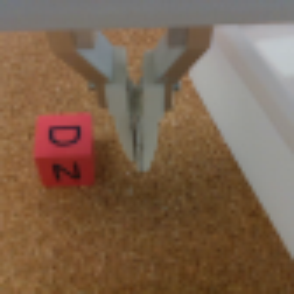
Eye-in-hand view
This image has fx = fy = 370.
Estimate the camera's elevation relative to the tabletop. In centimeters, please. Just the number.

22

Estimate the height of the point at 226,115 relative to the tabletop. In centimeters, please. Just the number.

3

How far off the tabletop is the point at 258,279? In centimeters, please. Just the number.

0

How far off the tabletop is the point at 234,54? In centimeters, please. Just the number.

10

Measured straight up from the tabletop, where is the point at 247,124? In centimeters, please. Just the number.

4

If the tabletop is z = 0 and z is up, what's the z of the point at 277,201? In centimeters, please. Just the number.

2

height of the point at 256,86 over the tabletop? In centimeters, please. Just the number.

10

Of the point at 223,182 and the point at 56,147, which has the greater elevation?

point at 56,147

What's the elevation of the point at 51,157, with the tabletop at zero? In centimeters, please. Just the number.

3

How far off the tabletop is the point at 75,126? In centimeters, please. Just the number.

4

